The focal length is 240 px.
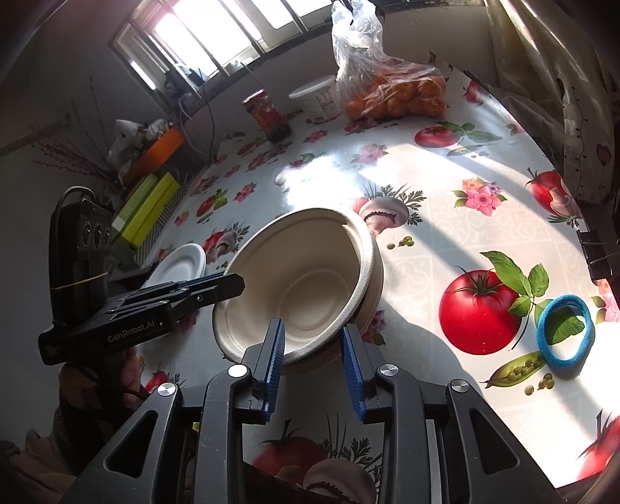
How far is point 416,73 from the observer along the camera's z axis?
0.28m

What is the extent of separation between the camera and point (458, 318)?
0.15 m

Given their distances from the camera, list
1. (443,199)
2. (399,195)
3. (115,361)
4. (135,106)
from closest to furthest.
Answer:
1. (115,361)
2. (443,199)
3. (399,195)
4. (135,106)

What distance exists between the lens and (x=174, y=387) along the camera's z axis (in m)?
0.06

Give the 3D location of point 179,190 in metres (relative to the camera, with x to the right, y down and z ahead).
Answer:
(-0.449, -0.255, 0.713)

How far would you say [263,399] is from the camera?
2.70 inches

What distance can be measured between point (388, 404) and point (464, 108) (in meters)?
0.44

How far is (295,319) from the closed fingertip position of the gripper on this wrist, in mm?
64

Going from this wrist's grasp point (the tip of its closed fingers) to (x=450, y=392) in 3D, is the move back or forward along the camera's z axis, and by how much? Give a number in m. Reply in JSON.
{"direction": "back", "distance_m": 0.069}

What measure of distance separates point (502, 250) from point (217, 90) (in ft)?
2.70

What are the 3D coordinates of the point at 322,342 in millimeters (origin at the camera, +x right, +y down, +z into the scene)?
(7, 40, 116)

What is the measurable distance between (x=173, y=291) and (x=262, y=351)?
5.65 inches

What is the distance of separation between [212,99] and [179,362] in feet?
2.49

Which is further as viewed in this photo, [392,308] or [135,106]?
[135,106]

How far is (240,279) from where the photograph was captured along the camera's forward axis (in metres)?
0.18

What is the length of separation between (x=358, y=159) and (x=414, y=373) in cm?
29.0

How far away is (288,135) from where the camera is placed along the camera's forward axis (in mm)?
528

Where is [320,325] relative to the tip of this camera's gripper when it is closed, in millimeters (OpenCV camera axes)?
(7, 9, 46)

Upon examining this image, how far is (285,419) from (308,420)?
0.02 m

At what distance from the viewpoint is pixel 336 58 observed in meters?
0.32

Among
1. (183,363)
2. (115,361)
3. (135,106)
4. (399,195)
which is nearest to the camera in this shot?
(115,361)

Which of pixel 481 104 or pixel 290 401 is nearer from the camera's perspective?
pixel 290 401

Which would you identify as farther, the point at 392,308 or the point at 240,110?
the point at 240,110

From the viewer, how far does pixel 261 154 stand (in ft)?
1.77

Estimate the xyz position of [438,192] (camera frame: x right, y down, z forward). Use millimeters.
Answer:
(137, -76, 219)

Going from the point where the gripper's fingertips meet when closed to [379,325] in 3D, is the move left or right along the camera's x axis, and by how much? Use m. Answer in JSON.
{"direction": "right", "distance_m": 0.054}

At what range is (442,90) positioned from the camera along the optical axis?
0.27m
